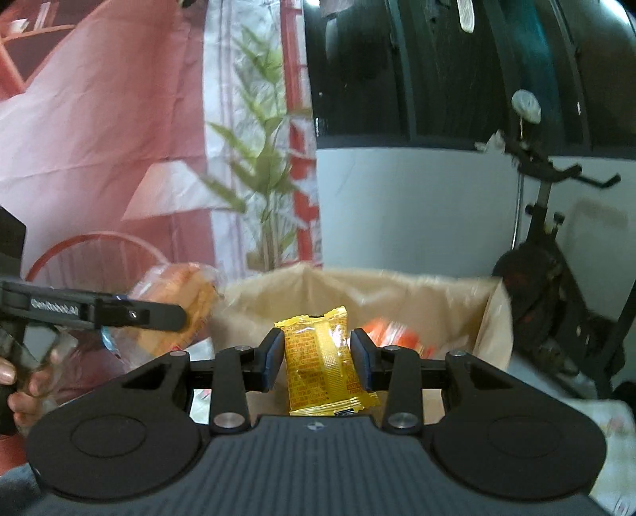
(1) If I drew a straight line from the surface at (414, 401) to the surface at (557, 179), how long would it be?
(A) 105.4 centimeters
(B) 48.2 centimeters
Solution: A
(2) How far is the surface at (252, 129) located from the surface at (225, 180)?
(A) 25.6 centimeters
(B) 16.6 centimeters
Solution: B
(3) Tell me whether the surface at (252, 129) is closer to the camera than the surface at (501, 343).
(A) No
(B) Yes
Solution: A
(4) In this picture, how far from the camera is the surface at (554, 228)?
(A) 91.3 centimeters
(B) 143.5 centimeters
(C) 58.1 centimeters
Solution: A
